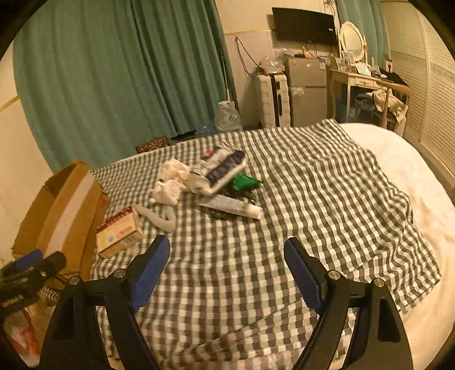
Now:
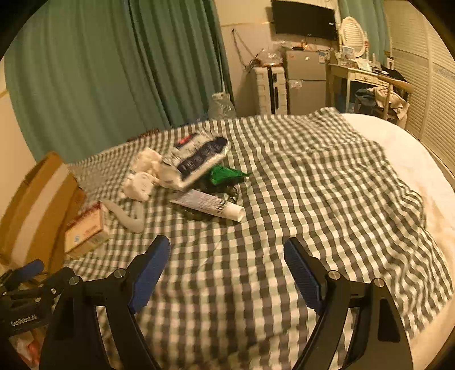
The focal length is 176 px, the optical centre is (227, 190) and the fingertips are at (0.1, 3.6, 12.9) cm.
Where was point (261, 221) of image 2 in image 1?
[276, 218]
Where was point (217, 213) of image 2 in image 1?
[242, 213]
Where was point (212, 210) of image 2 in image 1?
[237, 211]
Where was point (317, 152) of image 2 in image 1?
[318, 161]
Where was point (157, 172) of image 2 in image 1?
[184, 180]
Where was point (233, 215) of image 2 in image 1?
[254, 214]
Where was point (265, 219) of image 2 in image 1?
[279, 217]
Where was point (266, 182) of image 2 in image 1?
[277, 188]
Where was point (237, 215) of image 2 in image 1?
[256, 213]
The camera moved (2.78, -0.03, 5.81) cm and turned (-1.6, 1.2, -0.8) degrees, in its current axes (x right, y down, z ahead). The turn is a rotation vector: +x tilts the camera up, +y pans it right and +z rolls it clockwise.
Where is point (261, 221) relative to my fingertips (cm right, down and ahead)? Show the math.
Match in image 1: (276, 218)
Lens distortion: small
Without the rotation = (276, 218) rotated by (1.6, -1.2, 0.8) degrees = (272, 213)
Disparity in x = 272 - 261 = 11 px
Pixels from centre = 272 - 227 = 45 px
Depth = (focal length * move right - pixels from centre * move ahead) / disparity = (176 * 2.78 - 45 * 5.81) / 11 = (489.28 - 261.45) / 11 = 227.83 / 11 = 20.7 cm
Right of the camera ~ 4.2 cm
Down from the camera ~ 3.8 cm
From the fingertips = (right, down, depth) - fingertips = (4.2, 3.8, 20.7) - (0.1, 3.6, 12.9) = (4.1, 0.2, 7.8) cm
Between the fingers? no
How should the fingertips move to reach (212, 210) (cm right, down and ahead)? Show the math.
Match in image 1: (237, 211)
Lens distortion: small
Without the rotation = (237, 211) rotated by (1.6, -1.2, 0.8) degrees = (233, 206)
Disparity in x = 233 - 212 = 21 px
Pixels from centre = 233 - 227 = 6 px
Depth = (focal length * move right - pixels from centre * move ahead) / disparity = (176 * 2.78 - 6 * 5.81) / 21 = (489.28 - 34.86) / 21 = 454.42 / 21 = 21.6 cm
Right of the camera = (x - centre x) * depth / focal length = (212 - 227) * 21.6 / 176 = -1.8 cm
Down from the camera = (y - centre y) * depth / focal length = (210 - 190) * 21.6 / 176 = 2.5 cm
From the fingertips = (right, down, depth) - fingertips = (-1.8, 2.5, 21.6) - (0.1, 3.6, 12.9) = (-1.9, -1.1, 8.7) cm
Between the fingers? no
